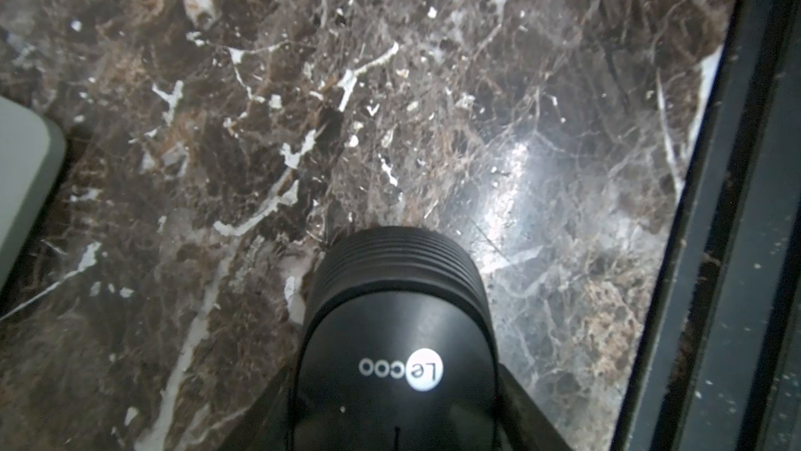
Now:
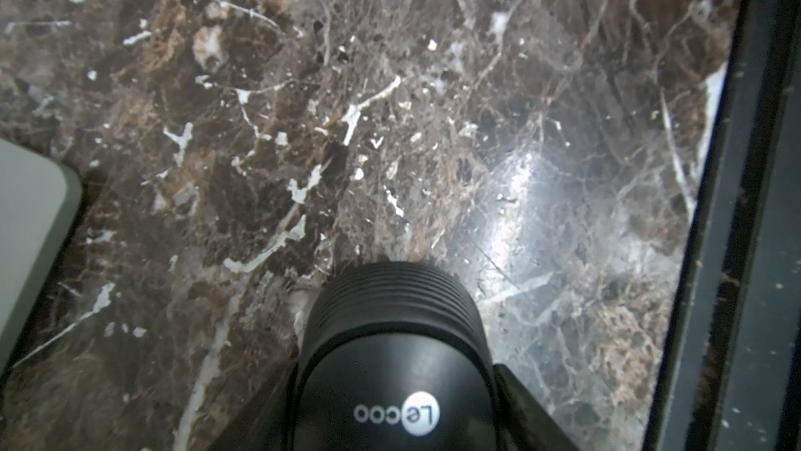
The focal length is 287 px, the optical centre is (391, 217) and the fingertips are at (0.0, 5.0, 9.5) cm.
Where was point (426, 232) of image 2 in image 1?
[420, 202]
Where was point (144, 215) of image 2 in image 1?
[132, 174]
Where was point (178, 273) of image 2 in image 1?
[167, 235]
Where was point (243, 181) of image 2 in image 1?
[235, 143]
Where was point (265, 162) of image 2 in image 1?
[258, 125]
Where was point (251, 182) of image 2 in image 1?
[243, 145]
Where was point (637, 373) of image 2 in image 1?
[619, 345]
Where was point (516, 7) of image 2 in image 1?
out of view
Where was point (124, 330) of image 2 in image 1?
[110, 290]
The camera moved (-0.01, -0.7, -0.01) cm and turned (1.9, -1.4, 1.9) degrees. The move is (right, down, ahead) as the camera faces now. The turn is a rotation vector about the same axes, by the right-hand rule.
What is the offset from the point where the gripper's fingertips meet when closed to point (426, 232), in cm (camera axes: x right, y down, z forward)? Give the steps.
Same point in image 1: (420, 202)
Lens distortion: small, but non-square pixels can throw off triangulation
Depth by eye: about 10.2 cm
Right of the camera = (x - centre x) * depth / focal length = (426 - 391) * 10.2 / 287 = 1.2 cm
Down from the camera = (y - centre y) * depth / focal length = (232 - 217) * 10.2 / 287 = 0.5 cm
Offset = (right, down, depth) - fingertips = (1.2, 0.5, 10.2) - (0.0, 5.0, 9.5) = (1.2, -4.5, 0.7) cm
Would closing now pinch that exact spot? no
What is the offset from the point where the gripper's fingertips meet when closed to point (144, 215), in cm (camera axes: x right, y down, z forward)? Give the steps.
Same point in image 1: (132, 174)
Lens distortion: small, but non-square pixels can throw off triangulation
Depth by eye: about 10.2 cm
Right of the camera = (x - centre x) * depth / focal length = (144 - 391) * 10.2 / 287 = -8.8 cm
Down from the camera = (y - centre y) * depth / focal length = (215 - 217) * 10.2 / 287 = -0.1 cm
Offset = (right, down, depth) - fingertips = (-8.8, -0.1, 10.2) - (0.0, 5.0, 9.5) = (-8.8, -5.1, 0.7) cm
Would closing now pinch that exact spot? no
